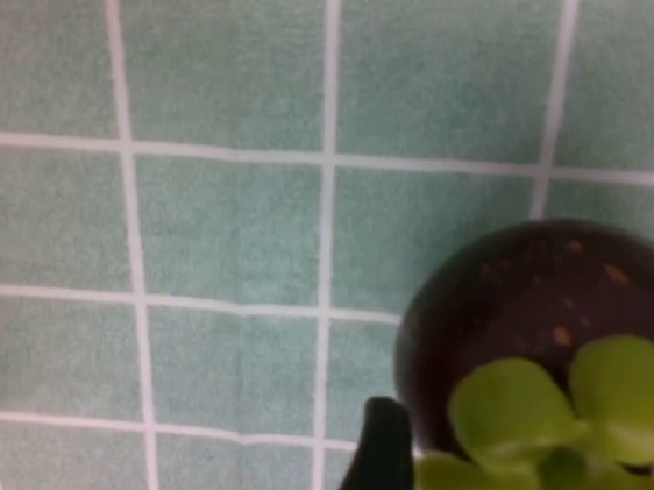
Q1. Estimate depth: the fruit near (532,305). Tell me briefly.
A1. From the lens, the fruit near (532,305) is about 126 millimeters away.

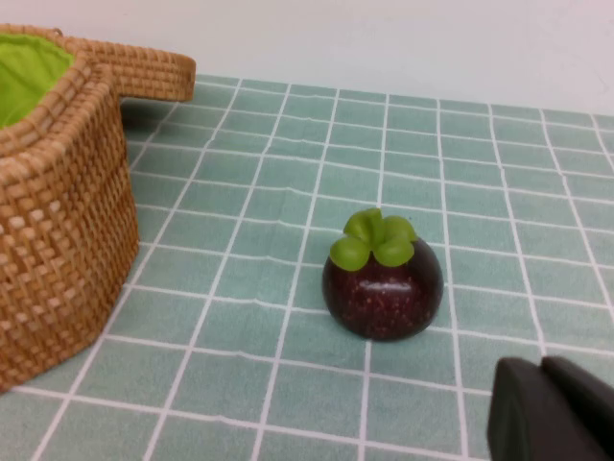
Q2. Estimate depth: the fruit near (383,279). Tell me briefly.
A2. From the lens, the fruit near (383,279) is about 293 millimeters away.

